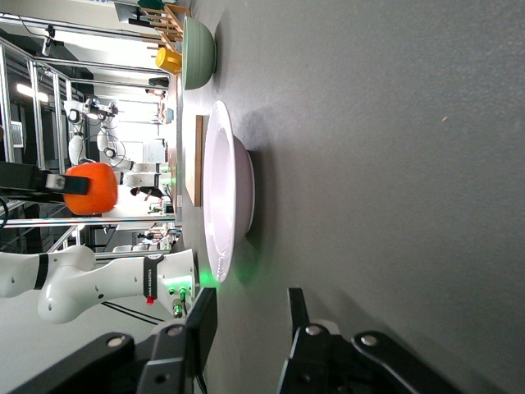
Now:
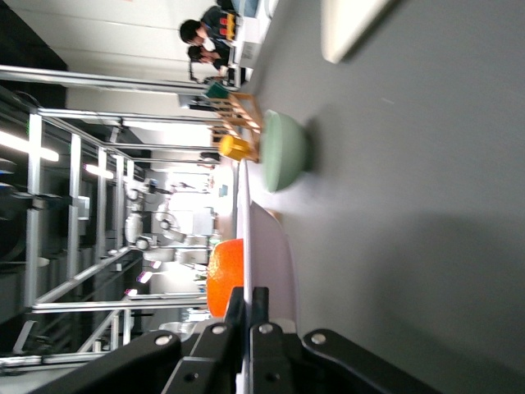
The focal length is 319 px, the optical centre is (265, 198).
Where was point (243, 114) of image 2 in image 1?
[176, 26]
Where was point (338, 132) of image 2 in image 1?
[228, 33]
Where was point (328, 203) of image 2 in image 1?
[223, 92]
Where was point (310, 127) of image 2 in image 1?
[217, 33]
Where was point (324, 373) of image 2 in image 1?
on the gripper
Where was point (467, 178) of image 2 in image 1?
[265, 49]
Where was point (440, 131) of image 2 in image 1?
[260, 22]
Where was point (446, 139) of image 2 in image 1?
[261, 27]
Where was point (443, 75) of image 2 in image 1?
out of view
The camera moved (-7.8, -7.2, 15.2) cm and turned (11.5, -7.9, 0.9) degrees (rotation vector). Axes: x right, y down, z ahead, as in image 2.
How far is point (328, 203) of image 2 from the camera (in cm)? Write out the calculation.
Match in image 1: (223, 92)
Lens distortion: small
Without the rotation = (223, 92) rotated by (-11.5, 7.9, -0.9) degrees = (267, 160)
Disparity in x = 267 − 328 = -61 px
Pixels from centre = 267 − 265 = 2 px
Depth = (focal length × move right − pixels from centre × move ahead) ÷ disparity = (319 × (-7.8) − 2 × 15.2) ÷ (-61) = (-2488.2 − 30.4) ÷ (-61) = -2518.6 ÷ (-61) = 41.3 cm
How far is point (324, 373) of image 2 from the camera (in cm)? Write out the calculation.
Match in image 1: it moves with the camera, so can't triangulate
Depth by eye ≈ 10.5 cm
